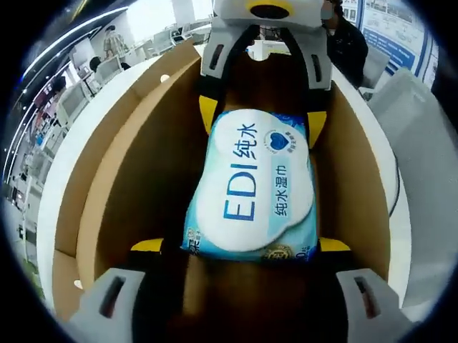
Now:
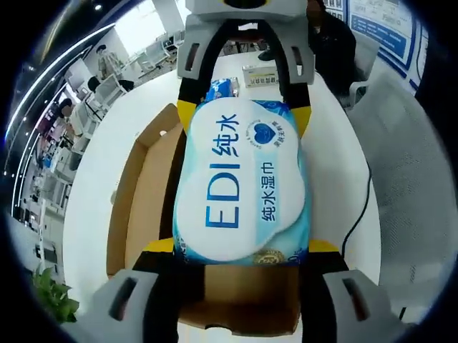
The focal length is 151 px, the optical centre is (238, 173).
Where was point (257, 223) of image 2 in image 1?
moved
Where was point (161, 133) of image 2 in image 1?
[160, 81]
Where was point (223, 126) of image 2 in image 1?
moved
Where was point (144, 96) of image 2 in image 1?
[146, 68]
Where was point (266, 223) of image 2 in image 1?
moved
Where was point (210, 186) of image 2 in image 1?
moved
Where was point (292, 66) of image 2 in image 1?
moved
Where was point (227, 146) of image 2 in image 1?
moved
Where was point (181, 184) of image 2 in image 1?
moved
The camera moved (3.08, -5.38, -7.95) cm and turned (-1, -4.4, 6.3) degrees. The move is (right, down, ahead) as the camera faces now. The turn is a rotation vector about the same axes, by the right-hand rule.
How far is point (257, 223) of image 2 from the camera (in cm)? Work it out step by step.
Same point in image 1: it moved, so can't triangulate
Depth ~ 7.8 cm
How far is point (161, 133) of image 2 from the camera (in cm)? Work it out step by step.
Same point in image 1: (160, 81)
Lens distortion: too large to triangulate
Depth ~ 26.8 cm
